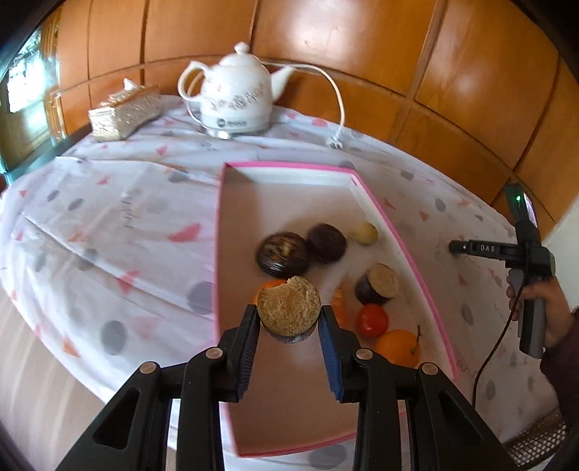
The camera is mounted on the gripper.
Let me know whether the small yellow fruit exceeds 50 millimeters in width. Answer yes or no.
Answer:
No.
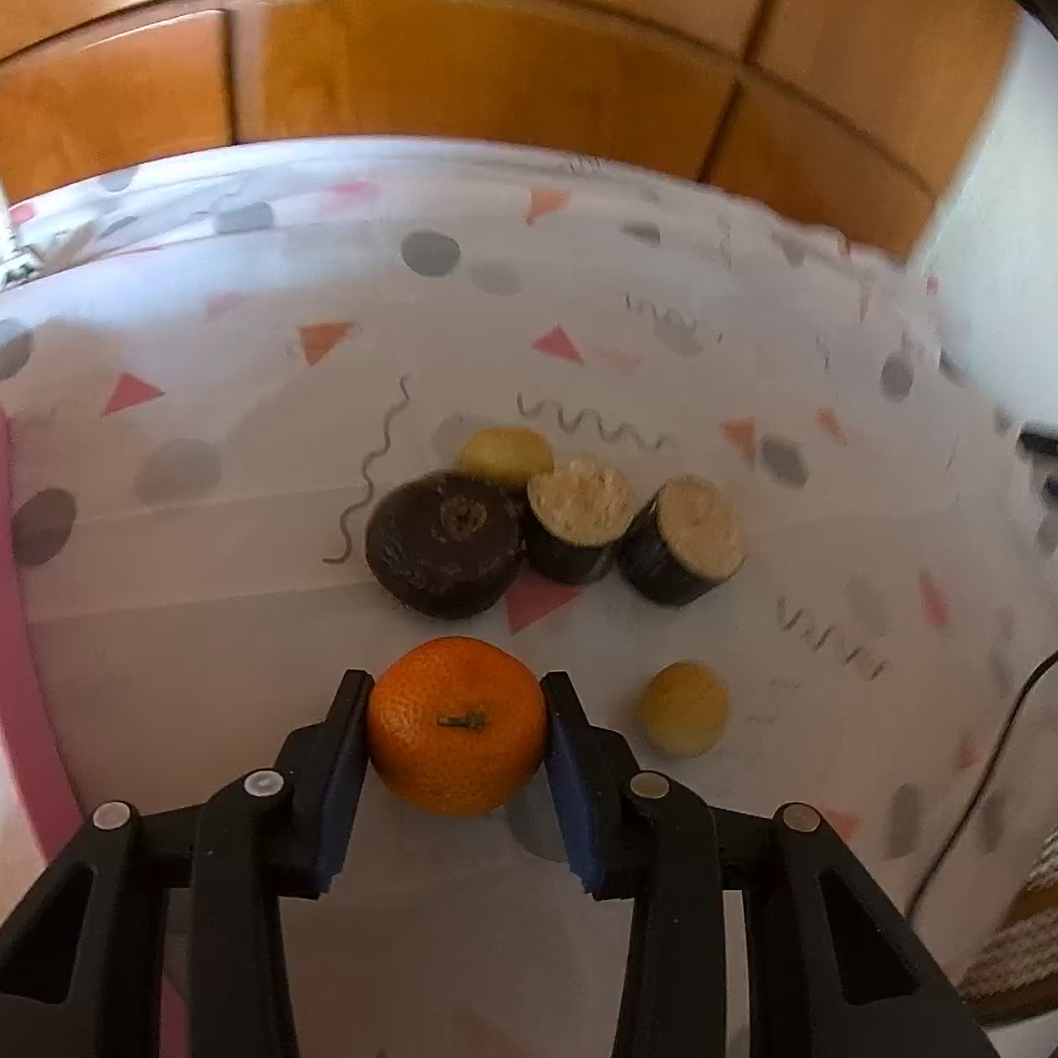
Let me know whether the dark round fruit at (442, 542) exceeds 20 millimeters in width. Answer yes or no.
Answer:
Yes.
